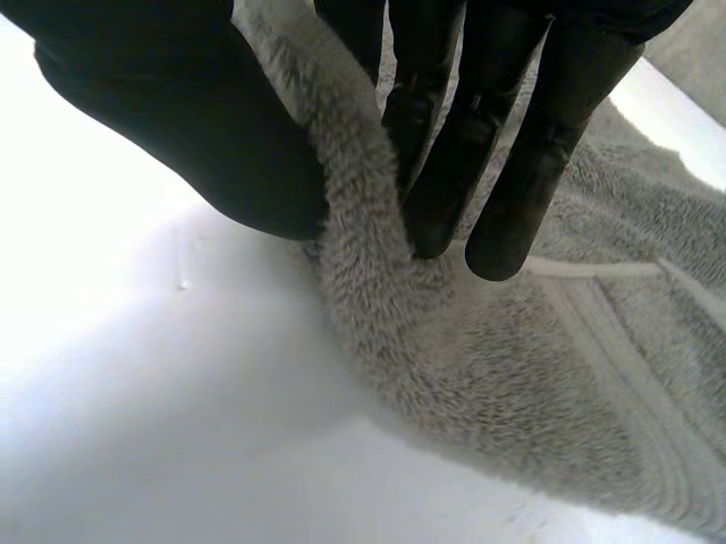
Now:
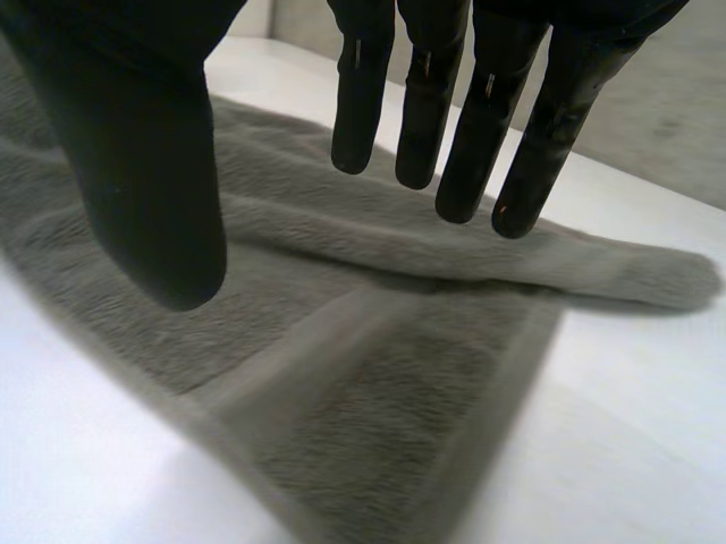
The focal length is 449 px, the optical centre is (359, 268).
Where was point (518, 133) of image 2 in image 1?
[654, 72]
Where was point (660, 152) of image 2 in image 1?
out of view
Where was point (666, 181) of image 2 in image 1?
out of view
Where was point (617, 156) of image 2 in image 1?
out of view
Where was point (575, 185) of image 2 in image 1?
[697, 164]
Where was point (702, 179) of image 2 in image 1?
out of view
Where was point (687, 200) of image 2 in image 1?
out of view
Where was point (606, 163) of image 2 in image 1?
out of view
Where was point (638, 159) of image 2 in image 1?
out of view
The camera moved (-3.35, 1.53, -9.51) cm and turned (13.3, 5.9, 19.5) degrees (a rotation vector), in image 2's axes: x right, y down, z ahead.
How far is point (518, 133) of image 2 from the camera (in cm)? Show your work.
Match in image 1: (654, 72)
Lens distortion: small
Corrected for the turn = (654, 72) rotated by (-13.3, -5.9, -19.5) degrees = (517, 125)
Parallax in y = 125 - 133 = -8 px, too small to triangulate
Depth ≈ 70.7 cm
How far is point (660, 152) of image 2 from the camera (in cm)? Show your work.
Match in image 1: out of view, so can't triangulate
Depth ≈ 61.5 cm
